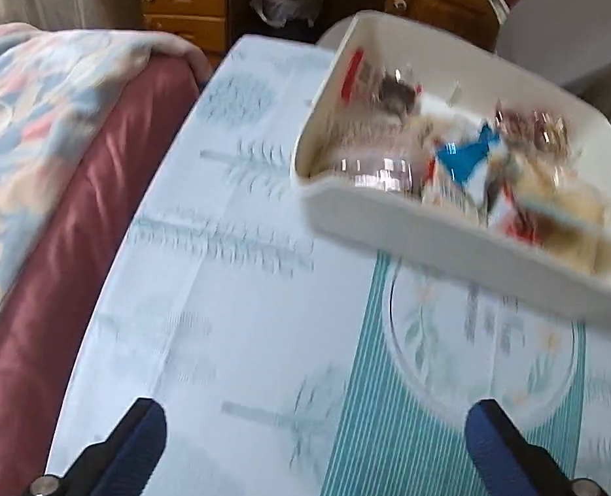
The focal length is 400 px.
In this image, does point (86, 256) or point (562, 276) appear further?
point (86, 256)

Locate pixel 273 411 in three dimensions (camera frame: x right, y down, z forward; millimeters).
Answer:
(-24, 117, 272)

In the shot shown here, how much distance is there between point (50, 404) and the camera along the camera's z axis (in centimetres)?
44.7

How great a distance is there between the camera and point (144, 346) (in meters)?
0.284

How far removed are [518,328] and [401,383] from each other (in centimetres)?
12.7

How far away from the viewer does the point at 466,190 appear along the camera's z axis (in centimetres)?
29.2

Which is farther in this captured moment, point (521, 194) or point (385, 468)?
point (521, 194)

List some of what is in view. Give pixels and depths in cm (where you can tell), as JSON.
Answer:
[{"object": "pale blue patterned cloth", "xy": [248, 347], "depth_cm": 29.3}, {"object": "white rectangular bin", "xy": [452, 238], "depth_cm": 27.6}, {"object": "grey chair", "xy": [608, 8]}]

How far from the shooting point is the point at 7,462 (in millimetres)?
355

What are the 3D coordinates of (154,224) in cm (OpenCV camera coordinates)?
(-13.1, -2.3, 33.4)

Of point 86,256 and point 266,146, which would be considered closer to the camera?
point 266,146

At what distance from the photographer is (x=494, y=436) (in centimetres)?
8.7

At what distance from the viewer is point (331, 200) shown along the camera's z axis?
286mm

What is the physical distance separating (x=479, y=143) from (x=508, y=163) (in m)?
0.030

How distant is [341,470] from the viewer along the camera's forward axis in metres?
0.256

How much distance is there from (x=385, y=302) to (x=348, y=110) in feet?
0.673

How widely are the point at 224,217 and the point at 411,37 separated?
279 mm

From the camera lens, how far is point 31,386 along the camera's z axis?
16.49 inches
